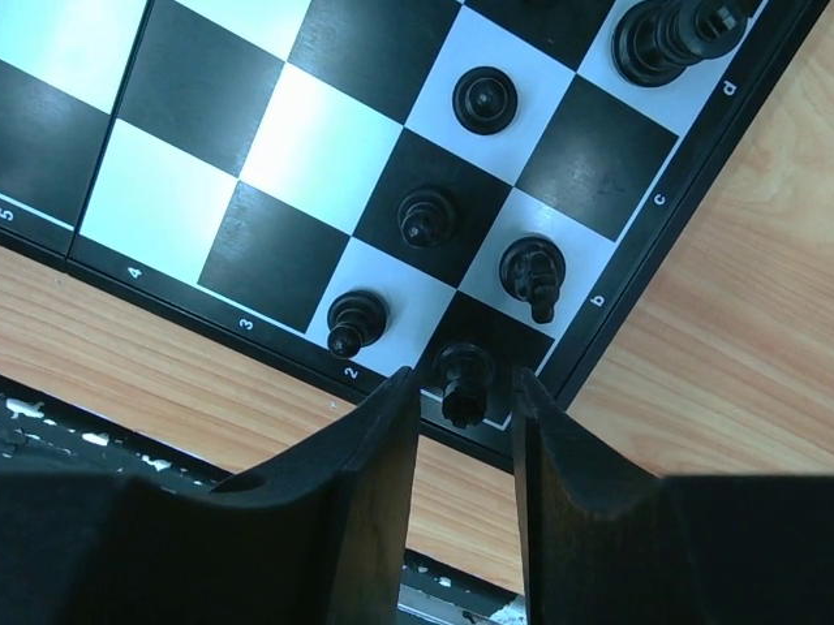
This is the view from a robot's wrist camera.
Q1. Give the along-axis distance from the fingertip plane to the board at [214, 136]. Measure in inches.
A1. 1.6

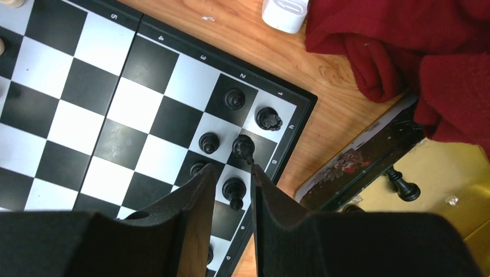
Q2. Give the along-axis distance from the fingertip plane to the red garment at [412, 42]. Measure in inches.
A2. 2.4

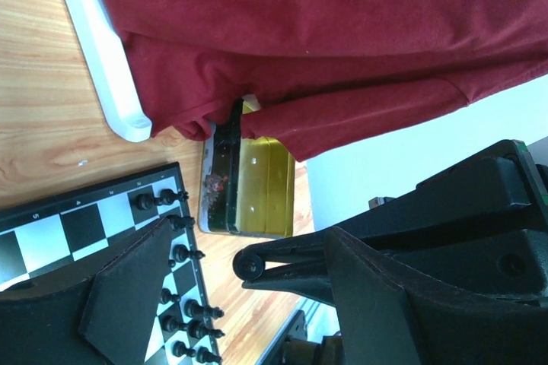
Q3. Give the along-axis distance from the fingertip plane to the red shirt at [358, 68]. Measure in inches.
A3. 7.7

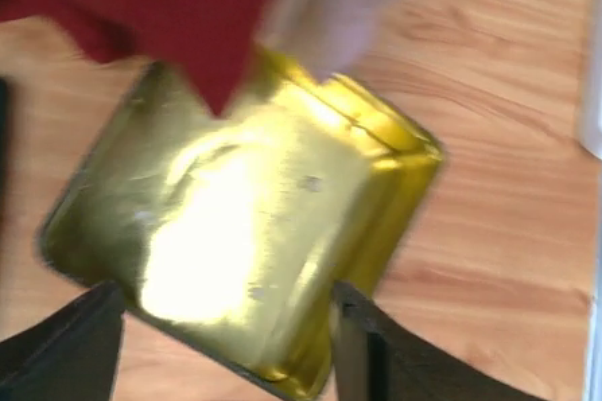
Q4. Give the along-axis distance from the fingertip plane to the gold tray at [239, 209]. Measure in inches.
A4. 6.0

